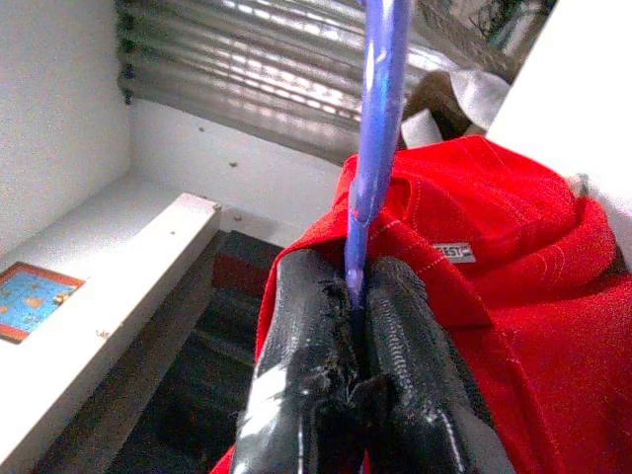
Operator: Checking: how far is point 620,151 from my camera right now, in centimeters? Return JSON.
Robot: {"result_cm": 27.0}
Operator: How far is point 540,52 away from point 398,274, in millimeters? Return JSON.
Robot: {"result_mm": 551}
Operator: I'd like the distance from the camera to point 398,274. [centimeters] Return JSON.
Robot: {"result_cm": 7.9}
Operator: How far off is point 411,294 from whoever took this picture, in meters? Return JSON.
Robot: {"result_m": 0.073}
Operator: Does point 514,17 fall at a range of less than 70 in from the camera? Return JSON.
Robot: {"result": true}
